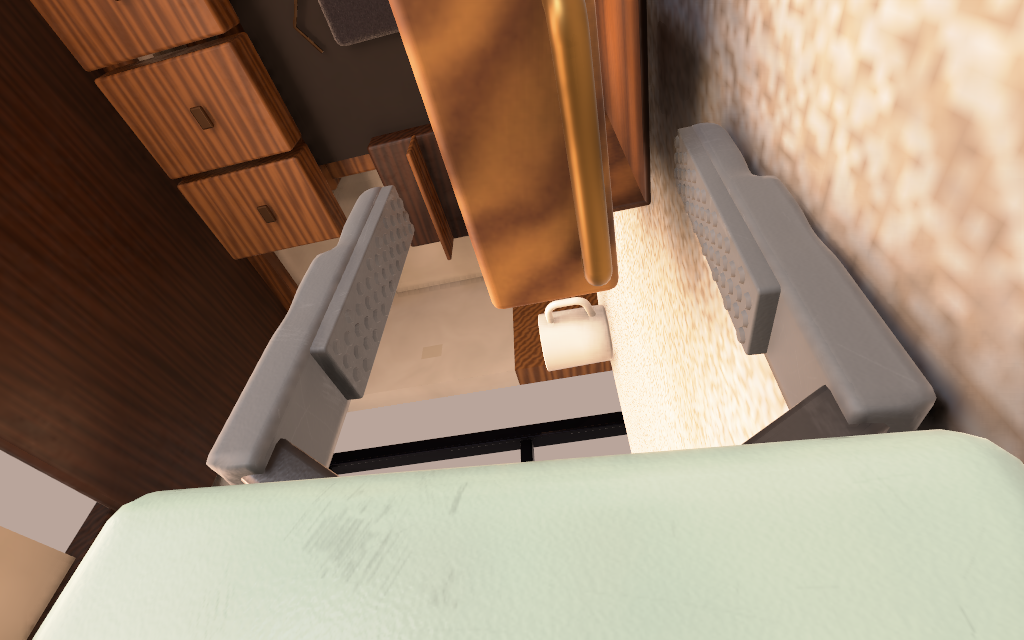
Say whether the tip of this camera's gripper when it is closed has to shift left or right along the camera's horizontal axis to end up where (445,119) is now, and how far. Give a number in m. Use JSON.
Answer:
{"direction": "left", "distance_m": 0.023}

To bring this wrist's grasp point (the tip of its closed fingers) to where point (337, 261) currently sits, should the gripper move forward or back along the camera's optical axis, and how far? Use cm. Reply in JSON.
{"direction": "back", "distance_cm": 2.5}

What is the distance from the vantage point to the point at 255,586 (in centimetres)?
4.1

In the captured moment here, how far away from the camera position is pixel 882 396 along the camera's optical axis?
0.185 ft

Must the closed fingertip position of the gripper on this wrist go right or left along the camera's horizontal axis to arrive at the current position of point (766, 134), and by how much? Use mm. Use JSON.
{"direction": "right", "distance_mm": 44}

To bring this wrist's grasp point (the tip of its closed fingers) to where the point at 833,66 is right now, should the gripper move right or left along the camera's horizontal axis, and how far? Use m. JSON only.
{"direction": "right", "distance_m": 0.041}

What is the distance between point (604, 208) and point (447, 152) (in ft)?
0.15

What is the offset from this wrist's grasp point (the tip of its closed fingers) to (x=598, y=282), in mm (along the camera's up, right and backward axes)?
(-27, 19, -6)

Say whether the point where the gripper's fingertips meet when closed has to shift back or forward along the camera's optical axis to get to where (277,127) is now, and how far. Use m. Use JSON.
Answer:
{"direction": "forward", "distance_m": 2.080}

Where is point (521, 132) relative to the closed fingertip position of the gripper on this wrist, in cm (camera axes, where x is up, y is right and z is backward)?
(1.0, -0.3, 0.6)

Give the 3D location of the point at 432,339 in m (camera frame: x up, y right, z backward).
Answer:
(-0.126, -0.512, -3.054)

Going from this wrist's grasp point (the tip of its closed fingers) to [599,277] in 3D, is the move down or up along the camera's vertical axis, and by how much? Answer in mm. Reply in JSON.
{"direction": "down", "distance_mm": 26}

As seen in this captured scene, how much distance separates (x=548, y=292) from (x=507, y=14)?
8.2 centimetres

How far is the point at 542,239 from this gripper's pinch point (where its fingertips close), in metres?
0.02

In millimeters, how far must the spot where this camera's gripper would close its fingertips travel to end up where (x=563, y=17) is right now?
44

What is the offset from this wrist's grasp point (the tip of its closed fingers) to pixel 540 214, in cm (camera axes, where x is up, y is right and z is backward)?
(-0.7, 0.3, -1.1)

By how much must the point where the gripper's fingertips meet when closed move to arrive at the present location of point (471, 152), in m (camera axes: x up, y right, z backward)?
(0.006, -0.017, 0.003)

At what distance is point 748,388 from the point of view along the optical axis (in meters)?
0.13

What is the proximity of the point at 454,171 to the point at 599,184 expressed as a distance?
0.04 m

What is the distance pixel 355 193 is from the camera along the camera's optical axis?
293.2 centimetres
